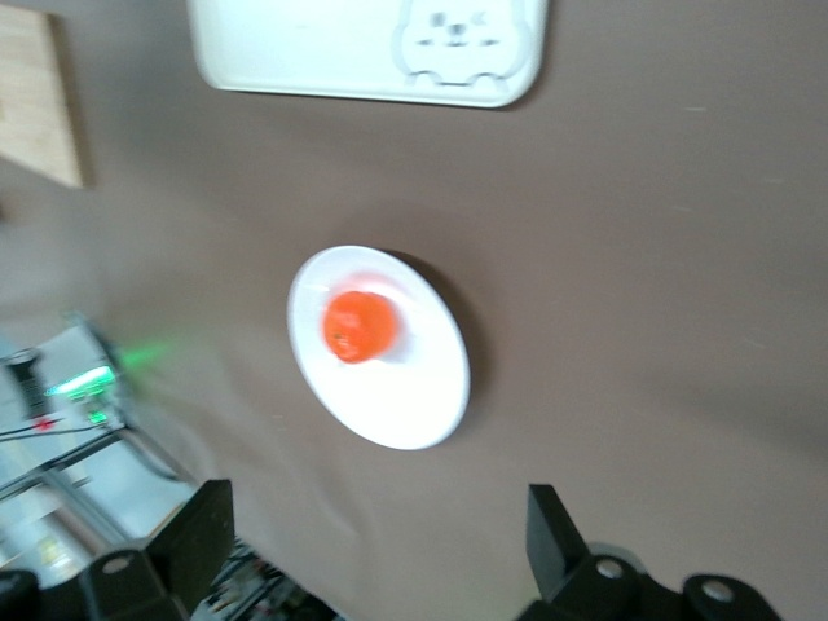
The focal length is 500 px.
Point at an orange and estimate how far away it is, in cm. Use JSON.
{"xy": [359, 325], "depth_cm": 47.7}
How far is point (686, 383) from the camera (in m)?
0.377
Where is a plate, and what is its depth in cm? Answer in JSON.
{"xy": [414, 387], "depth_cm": 52.9}
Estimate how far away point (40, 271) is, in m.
1.035
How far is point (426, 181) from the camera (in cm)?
44.5
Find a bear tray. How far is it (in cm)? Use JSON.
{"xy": [312, 45], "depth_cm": 45.9}
